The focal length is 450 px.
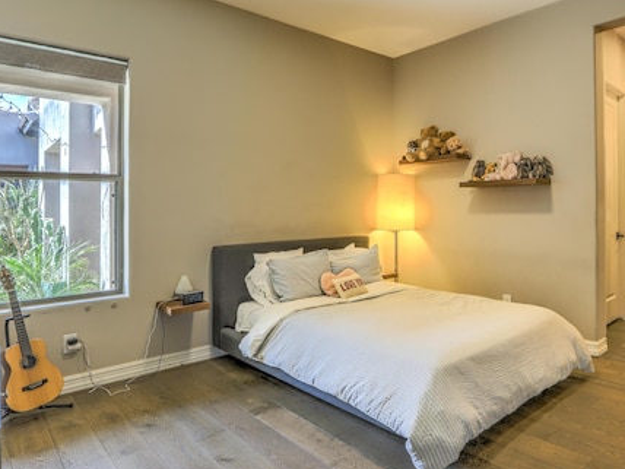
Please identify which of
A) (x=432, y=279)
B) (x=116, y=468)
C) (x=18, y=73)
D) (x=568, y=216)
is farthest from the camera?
(x=432, y=279)

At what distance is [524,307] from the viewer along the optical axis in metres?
3.04

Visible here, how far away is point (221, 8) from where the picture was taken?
378 cm

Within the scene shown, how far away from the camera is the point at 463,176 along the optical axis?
4.45 meters

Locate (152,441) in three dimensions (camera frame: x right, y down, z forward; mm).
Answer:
(-841, 1102, 2475)

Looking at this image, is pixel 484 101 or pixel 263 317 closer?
pixel 263 317

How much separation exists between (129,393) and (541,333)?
2.72 m

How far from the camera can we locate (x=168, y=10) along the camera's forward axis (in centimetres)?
353

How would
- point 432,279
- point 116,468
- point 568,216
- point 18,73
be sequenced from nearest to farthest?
point 116,468 < point 18,73 < point 568,216 < point 432,279

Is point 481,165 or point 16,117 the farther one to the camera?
point 481,165

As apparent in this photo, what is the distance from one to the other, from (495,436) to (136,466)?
6.05ft

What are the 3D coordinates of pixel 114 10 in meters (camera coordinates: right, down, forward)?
(-1.40, -1.59, 3.30)

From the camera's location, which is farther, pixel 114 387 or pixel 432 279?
pixel 432 279

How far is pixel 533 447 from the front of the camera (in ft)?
7.38

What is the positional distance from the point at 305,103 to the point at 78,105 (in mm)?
1924

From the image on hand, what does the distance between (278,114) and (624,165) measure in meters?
3.69

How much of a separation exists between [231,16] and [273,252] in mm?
2024

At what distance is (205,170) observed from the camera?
12.2 ft

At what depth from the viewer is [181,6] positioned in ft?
11.8

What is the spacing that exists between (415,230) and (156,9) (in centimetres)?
321

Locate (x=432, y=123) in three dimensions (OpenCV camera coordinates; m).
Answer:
(1.29, -1.19, 4.71)

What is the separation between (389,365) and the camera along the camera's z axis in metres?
2.30

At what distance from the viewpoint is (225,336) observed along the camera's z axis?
3.59 m
